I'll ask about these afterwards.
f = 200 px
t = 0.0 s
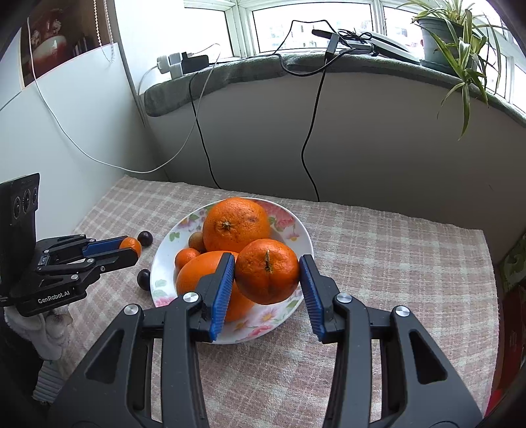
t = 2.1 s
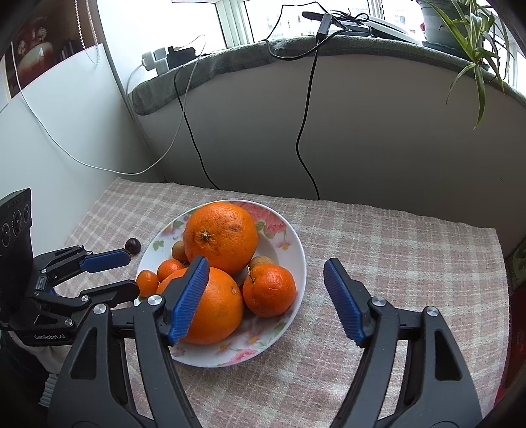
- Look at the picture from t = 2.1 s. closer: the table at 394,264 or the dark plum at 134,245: the table
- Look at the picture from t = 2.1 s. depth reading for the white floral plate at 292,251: 178 mm
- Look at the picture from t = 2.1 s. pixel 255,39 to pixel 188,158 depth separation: 346 mm
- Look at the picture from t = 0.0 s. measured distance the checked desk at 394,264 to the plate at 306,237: 113 mm
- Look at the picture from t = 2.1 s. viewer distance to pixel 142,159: 537 mm
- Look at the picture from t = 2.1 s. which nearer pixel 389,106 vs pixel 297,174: pixel 389,106
